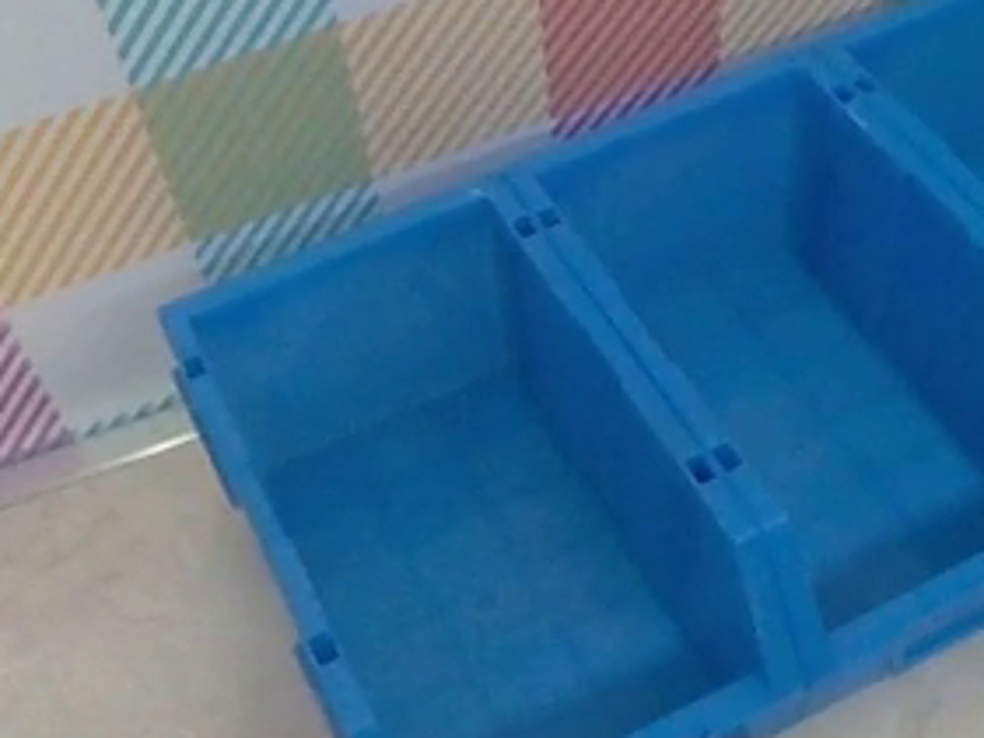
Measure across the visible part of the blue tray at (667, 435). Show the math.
Physical size ~ 24.8 cm
Edges: (701, 87), (963, 632)
Size in pixels = sqrt((963 - 701)**2 + (632 - 87)**2) = 605 px
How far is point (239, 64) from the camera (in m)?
0.559
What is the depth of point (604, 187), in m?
0.592
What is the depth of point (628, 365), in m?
0.503
